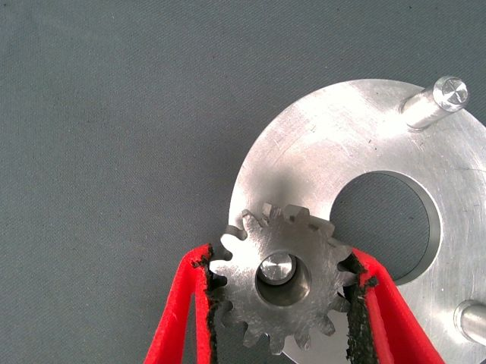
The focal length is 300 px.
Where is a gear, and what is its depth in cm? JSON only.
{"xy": [281, 311], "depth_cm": 7.9}
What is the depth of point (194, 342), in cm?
10.8
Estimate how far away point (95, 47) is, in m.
0.13
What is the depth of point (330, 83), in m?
0.14
